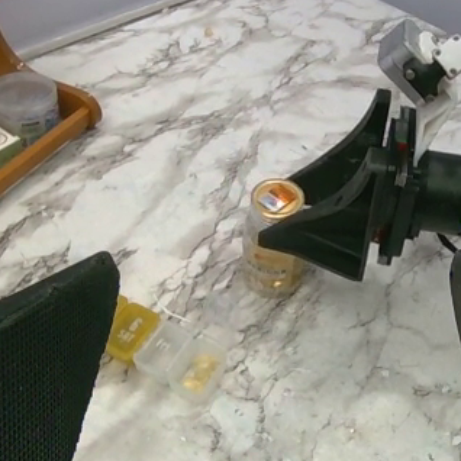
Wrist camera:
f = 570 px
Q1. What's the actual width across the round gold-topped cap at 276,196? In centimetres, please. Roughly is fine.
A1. 4 cm

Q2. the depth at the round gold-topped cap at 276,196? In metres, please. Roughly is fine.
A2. 0.42 m

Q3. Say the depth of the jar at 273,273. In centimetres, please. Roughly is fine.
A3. 44 cm

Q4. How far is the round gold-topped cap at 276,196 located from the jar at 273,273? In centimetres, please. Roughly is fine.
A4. 6 cm

